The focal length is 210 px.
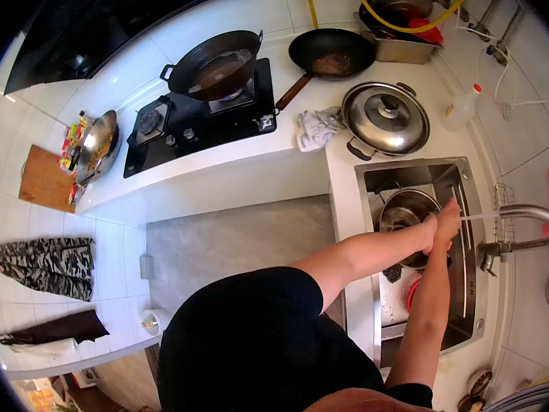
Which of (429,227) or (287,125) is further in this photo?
(287,125)

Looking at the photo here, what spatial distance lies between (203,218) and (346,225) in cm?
119.1

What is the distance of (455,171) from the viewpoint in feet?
1.638

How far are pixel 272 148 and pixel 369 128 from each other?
301 millimetres

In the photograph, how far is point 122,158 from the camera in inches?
32.76

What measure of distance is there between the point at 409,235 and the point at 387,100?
0.371 m

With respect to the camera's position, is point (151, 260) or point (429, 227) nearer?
point (429, 227)

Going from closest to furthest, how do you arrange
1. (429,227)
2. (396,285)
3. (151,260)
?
(429,227)
(396,285)
(151,260)

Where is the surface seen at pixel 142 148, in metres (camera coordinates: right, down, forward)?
(-0.690, -0.303, 0.908)

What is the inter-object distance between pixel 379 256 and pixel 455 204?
0.258 metres

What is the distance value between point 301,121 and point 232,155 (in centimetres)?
23.6

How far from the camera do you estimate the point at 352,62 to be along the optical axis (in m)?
0.647

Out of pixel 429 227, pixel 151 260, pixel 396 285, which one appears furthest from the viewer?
pixel 151 260

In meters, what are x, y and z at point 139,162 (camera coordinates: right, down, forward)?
(-0.706, -0.233, 0.920)

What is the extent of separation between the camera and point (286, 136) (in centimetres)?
63.6

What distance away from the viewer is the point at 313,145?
0.586 metres

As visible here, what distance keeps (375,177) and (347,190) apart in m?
0.159

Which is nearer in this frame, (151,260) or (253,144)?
(253,144)

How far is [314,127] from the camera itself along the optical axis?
57.1cm

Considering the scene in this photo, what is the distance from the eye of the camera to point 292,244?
1.325m

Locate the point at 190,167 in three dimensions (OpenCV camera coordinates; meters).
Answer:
(-0.284, -0.130, 0.658)

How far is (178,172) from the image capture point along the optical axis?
26.42 inches

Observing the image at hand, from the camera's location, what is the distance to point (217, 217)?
1.496 meters
